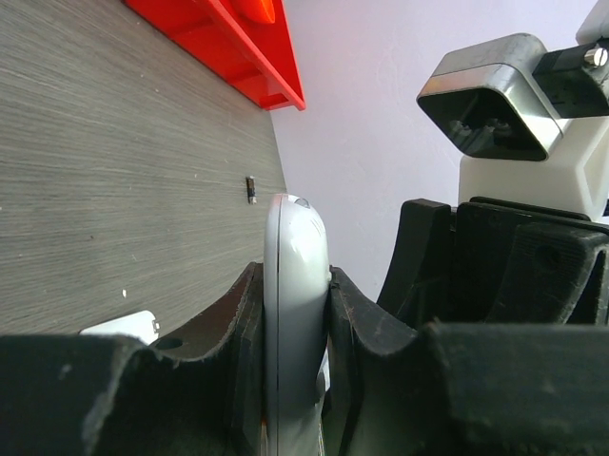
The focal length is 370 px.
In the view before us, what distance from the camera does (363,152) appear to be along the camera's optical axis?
76.1cm

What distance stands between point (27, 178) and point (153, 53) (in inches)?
8.42

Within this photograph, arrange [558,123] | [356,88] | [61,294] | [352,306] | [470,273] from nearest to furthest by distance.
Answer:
[352,306]
[558,123]
[470,273]
[61,294]
[356,88]

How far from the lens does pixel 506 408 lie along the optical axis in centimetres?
3.0

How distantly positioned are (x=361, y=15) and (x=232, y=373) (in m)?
0.832

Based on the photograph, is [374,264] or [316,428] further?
[374,264]

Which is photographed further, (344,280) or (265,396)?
(344,280)

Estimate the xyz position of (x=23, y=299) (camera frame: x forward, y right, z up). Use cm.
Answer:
(19.0, -14.5, -3.6)

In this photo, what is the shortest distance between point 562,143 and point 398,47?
0.698 meters

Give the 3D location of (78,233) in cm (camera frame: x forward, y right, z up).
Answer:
(23.3, -14.3, -0.2)

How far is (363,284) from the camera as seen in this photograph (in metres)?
0.775

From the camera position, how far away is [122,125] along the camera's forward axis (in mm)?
297

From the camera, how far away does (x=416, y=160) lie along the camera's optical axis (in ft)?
2.429

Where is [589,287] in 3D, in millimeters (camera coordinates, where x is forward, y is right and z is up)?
(107, 83, -17)

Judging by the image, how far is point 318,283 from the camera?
10.7 centimetres

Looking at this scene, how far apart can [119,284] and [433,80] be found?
0.764 feet

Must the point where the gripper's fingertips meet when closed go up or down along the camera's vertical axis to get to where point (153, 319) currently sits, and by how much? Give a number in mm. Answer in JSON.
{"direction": "down", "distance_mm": 48}

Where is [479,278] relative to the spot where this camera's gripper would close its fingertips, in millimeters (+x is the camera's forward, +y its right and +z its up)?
(0, 73, -1)

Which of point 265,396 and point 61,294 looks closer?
point 265,396

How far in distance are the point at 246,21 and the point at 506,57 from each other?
67.1 cm

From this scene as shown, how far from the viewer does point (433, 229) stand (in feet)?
0.506

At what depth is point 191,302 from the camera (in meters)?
0.339

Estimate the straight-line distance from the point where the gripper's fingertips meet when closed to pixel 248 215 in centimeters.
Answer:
38.6

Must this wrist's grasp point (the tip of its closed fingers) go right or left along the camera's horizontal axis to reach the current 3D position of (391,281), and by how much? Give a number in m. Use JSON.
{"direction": "right", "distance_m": 0.041}

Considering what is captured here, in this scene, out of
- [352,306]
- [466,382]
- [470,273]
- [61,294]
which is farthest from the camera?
[61,294]

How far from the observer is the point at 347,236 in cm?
77.6

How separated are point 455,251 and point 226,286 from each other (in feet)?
0.984
